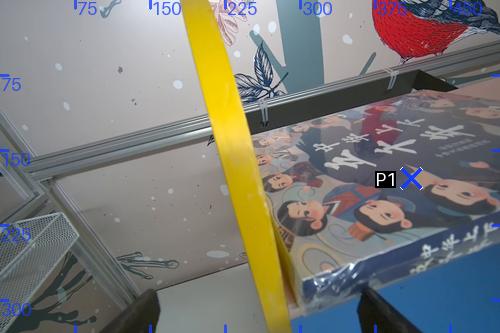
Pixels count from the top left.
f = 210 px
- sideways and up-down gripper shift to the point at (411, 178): right: 9 centimetres, up: 3 centimetres
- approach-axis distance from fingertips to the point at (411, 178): 5 centimetres
